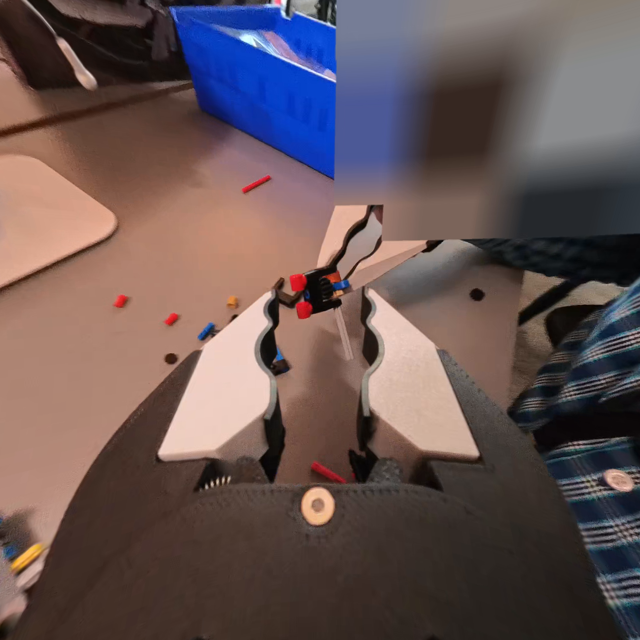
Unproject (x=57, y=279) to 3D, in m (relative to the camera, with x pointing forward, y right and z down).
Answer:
(0.214, -0.209, -0.032)

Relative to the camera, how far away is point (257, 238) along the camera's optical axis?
0.913 ft

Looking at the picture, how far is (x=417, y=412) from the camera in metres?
0.071

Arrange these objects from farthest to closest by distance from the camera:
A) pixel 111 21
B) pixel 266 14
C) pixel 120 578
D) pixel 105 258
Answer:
pixel 266 14 > pixel 111 21 > pixel 105 258 > pixel 120 578

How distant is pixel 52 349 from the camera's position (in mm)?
184

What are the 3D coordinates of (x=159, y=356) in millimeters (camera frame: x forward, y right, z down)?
(193, -116, 27)

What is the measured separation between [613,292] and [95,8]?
2114mm

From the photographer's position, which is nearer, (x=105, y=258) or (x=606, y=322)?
(x=606, y=322)

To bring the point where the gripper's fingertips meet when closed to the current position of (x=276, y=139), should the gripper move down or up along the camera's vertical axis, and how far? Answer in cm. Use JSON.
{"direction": "up", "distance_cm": 23.3}

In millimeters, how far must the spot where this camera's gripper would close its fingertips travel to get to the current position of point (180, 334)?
123

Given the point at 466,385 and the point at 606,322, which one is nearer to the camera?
the point at 466,385

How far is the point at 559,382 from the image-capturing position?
0.676 feet

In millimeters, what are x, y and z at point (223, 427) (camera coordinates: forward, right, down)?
(67, -24, 27)

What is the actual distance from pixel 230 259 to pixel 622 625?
0.319m

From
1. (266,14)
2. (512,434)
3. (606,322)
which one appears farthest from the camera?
(266,14)

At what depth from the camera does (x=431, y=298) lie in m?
0.273

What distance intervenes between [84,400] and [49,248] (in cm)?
14.5

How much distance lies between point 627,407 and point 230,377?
198 millimetres

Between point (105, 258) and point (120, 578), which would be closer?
point (120, 578)

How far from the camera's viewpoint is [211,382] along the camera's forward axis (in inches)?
3.14

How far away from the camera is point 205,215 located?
0.931 feet

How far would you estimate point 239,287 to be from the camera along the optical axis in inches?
9.44

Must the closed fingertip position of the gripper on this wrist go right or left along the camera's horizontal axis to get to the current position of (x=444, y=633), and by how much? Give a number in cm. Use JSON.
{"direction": "right", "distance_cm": 1.7}

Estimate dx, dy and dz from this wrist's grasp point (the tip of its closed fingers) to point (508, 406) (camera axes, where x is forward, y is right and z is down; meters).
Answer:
(0.069, 0.155, 0.087)

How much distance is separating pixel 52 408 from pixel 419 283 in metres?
0.308

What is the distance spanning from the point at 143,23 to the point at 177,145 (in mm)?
214

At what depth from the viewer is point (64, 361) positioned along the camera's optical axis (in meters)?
0.181
